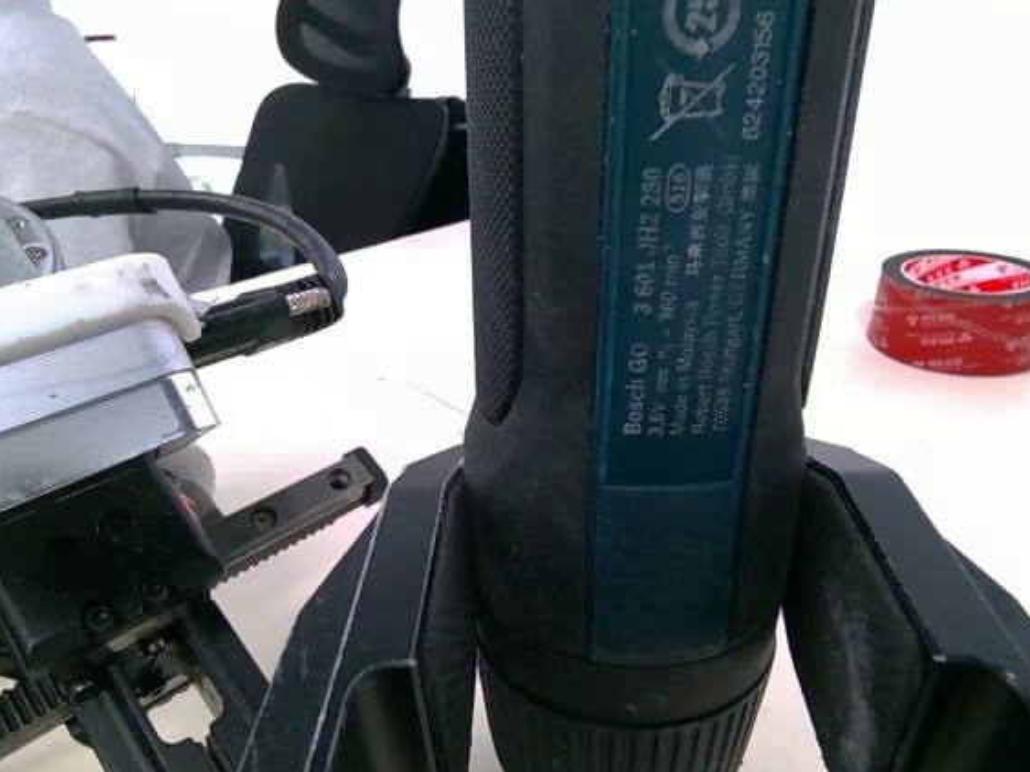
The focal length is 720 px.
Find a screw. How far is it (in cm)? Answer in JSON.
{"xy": [264, 520], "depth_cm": 16.1}
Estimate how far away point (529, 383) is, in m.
0.068
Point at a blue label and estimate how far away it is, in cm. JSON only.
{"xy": [703, 68], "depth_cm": 5.8}
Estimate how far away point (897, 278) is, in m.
0.449
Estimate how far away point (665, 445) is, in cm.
6.8
